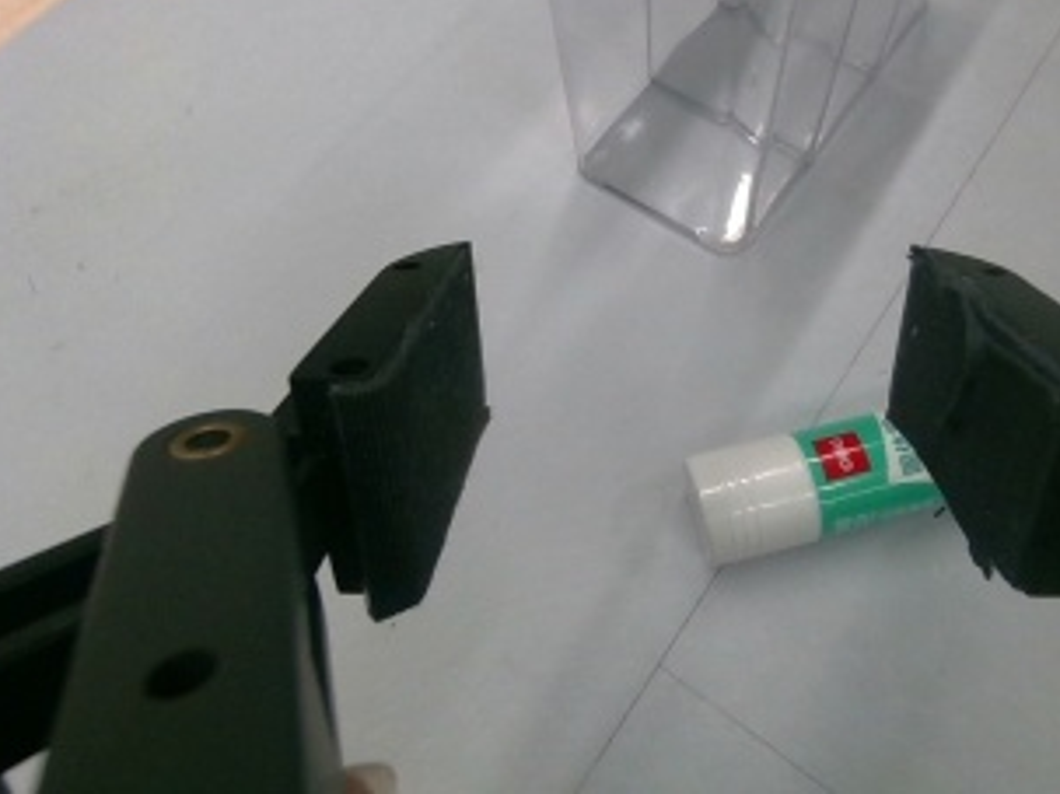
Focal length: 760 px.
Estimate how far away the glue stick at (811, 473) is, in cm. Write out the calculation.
Physical size ≈ 2.3 cm
Opposite edges: (801, 432), (826, 534)
Size in the image = sqrt((826 - 801)^2 + (534 - 432)^2) = 105 px
Distance from the camera = focal length * physical size / size in the image = 760 * 2.3 / 105 = 16.6 cm
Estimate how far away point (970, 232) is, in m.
0.22
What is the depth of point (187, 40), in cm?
25.8
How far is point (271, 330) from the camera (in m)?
0.21
